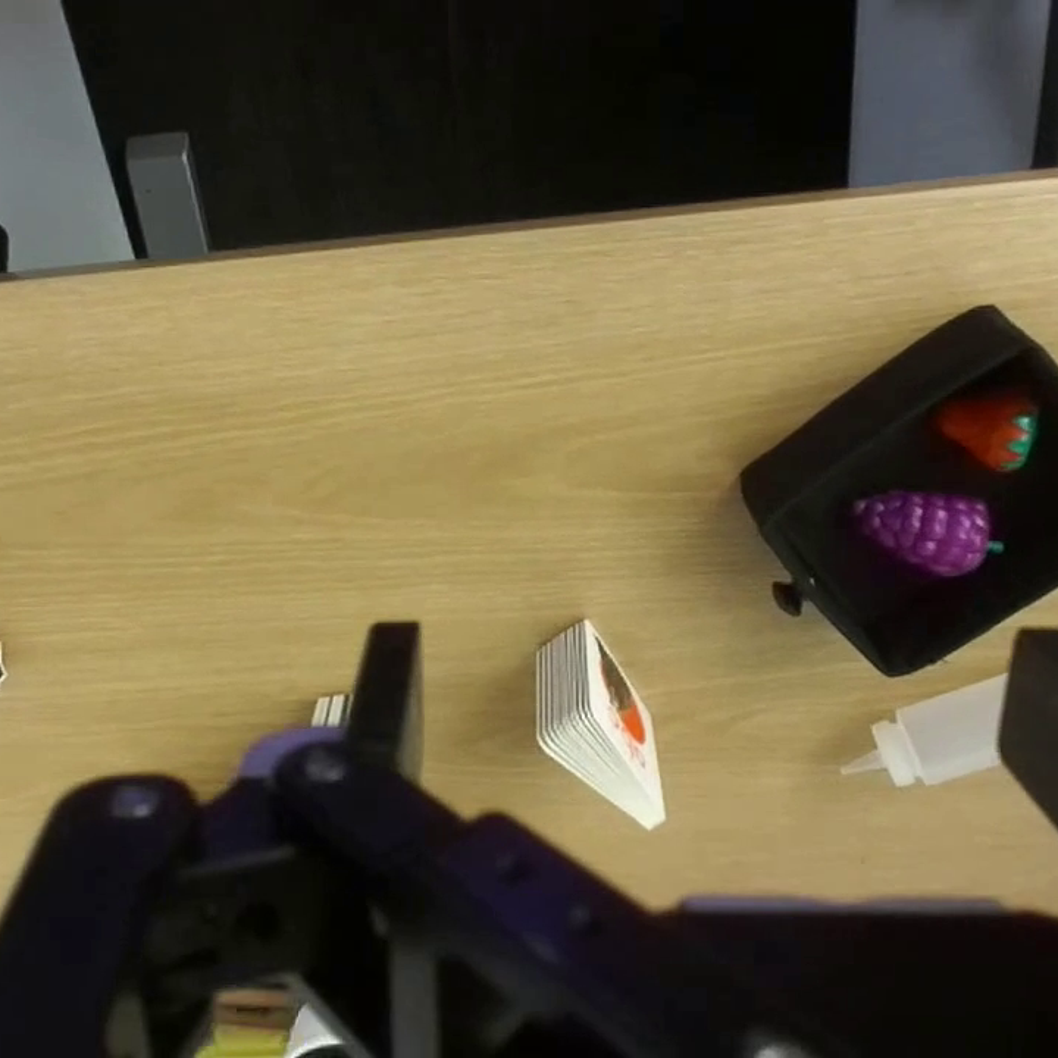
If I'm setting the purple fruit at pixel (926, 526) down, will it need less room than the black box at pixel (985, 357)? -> yes
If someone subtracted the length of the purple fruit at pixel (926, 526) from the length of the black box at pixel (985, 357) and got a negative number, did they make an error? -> yes
